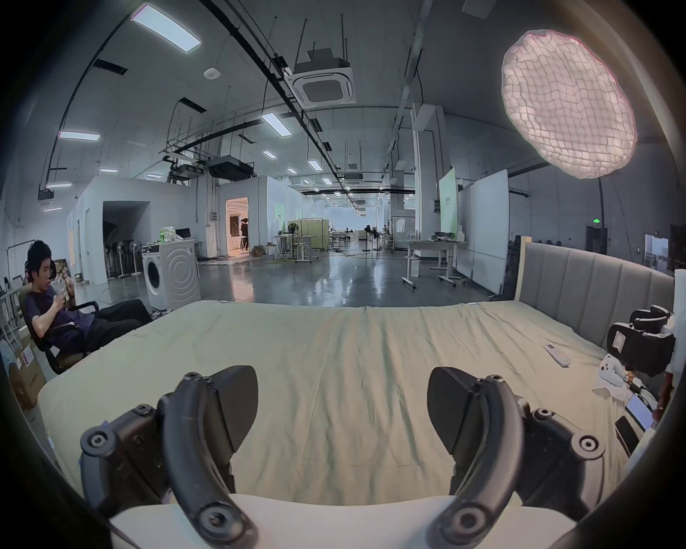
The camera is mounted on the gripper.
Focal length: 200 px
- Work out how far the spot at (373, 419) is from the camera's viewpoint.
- 0.35 m
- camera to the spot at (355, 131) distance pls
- 5.96 m
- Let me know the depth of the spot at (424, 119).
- 3.39 m
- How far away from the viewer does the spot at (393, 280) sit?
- 3.61 m
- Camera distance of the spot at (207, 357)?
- 0.52 m
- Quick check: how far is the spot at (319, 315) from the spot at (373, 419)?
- 0.60 m
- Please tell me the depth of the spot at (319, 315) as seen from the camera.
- 0.91 m
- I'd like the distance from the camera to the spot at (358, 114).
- 5.27 m
